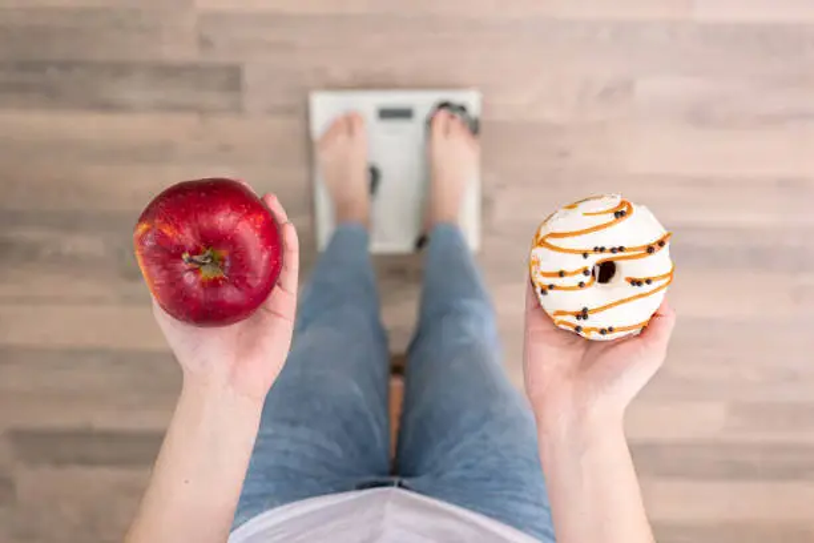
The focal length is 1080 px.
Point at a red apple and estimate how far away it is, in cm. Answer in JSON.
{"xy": [209, 250], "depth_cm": 59.8}
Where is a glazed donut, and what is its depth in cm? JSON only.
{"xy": [601, 266], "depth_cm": 62.3}
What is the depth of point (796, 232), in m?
0.920
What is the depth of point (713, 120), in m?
0.903
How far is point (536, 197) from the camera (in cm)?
91.5
